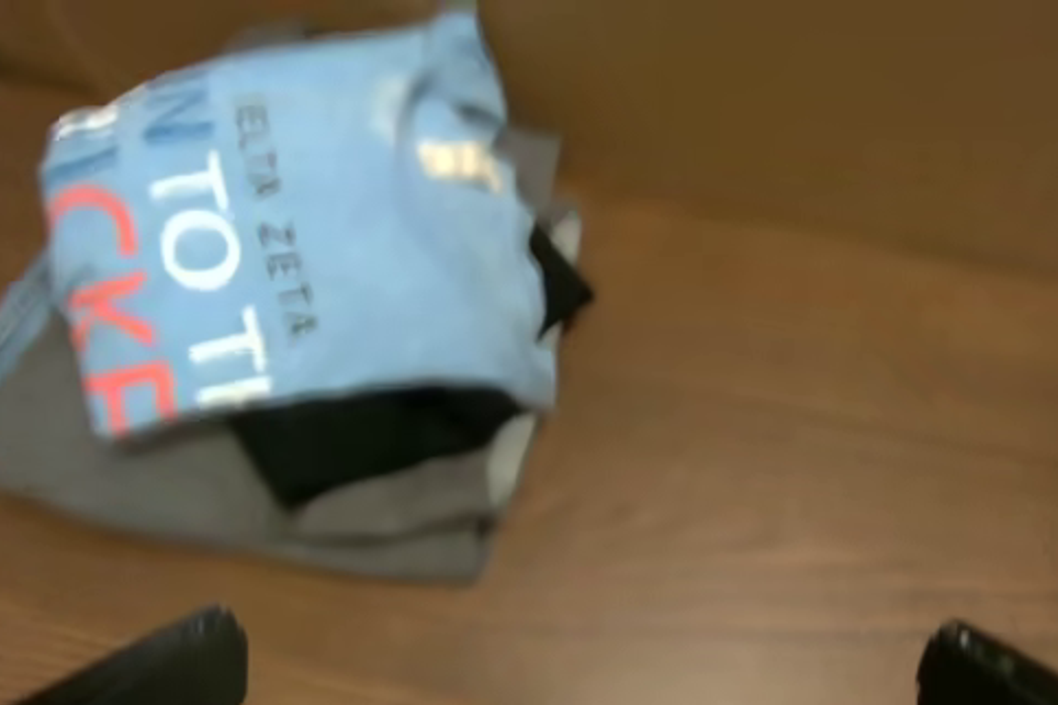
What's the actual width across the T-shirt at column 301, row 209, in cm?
About 22.8 centimetres
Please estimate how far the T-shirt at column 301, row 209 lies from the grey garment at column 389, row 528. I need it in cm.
About 15.9 centimetres
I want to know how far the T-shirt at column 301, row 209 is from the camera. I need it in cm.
About 34.2 centimetres
